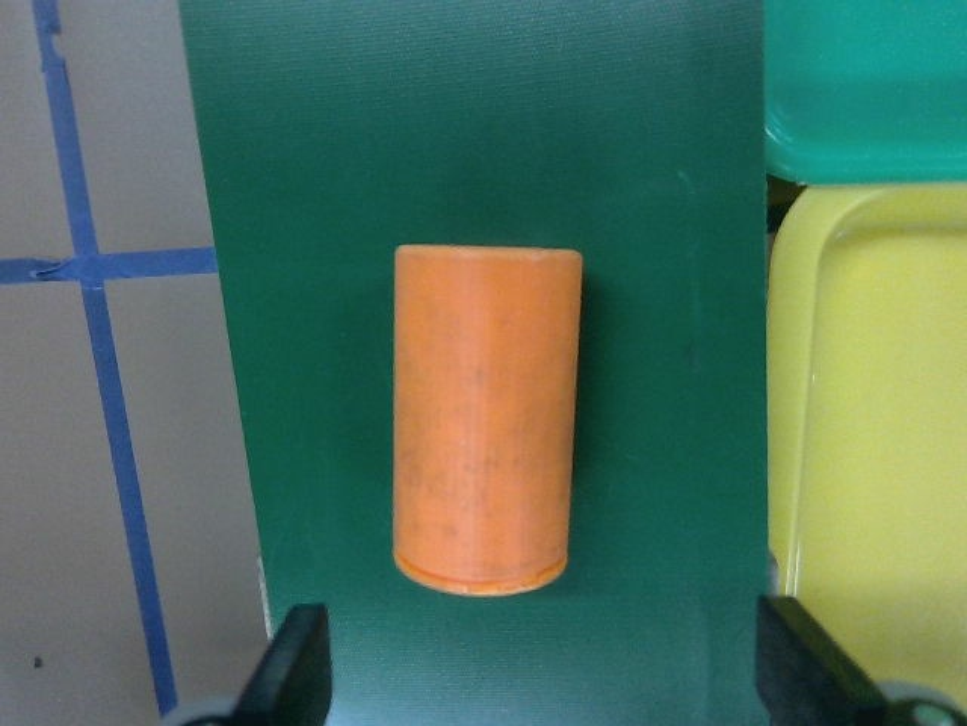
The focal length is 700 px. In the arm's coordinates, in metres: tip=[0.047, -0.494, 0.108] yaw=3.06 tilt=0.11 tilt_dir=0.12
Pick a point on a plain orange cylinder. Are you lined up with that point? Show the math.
Plain orange cylinder: at (485, 356)
Going straight down, the gripper lands at: (539, 597)
Error right in the picture ≈ -0.011 m
Error up in the picture ≈ 0.059 m
Picture right, in the arm's axes = (cos(yaw), sin(yaw)) = (cos(3.06), sin(3.06)) = (-0.997, 0.082)
Picture up, in the arm's axes = (-sin(yaw), cos(yaw)) = (-0.082, -0.997)
Move = error right × picture right + error up × picture up = -0.011 × (-0.997, 0.082) + 0.059 × (-0.082, -0.997) = (0.006, -0.060) m
Target = tip + move = (0.047, -0.494) + (0.006, -0.060) = (0.053, -0.554) m
Length of the move = √(0.006² + (-0.060)²) = 0.060 m
Lined up (within 0.02 m)? 0.060 ≥ 0.02, so no
